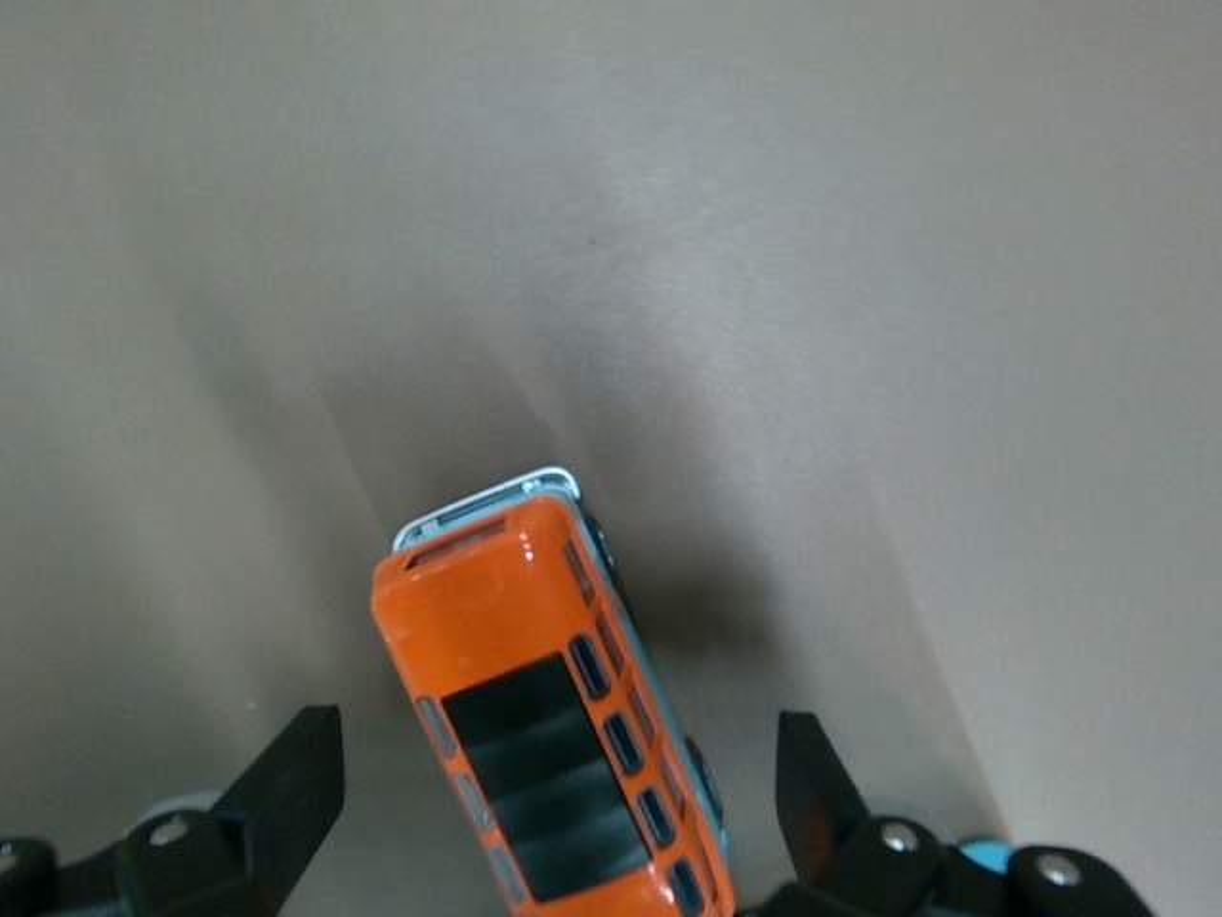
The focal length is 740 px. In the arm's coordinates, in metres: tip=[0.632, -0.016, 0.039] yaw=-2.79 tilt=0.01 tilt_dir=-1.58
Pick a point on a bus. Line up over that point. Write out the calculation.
Bus: pixel (514, 648)
Spot straight below the gripper: (567, 730)
Gap right in the picture ≈ -0.009 m
Gap up in the picture ≈ 0.026 m
Picture right, in the arm's axes = (cos(yaw), sin(yaw)) = (cos(-2.79), sin(-2.79)) = (-0.939, -0.344)
Picture up, in the arm's axes = (-sin(yaw), cos(yaw)) = (0.344, -0.939)
Move = gap right · picture right + gap up · picture up = -0.009 · (-0.939, -0.344) + 0.026 · (0.344, -0.939) = (0.017, -0.021) m
Target = tip + move = (0.632, -0.016) + (0.017, -0.021) = (0.649, -0.037) m
Distance to move = √(0.017² + (-0.021)²) = 0.027 m
Lined up already (within 0.02 m)? 0.027 ≥ 0.02, so no
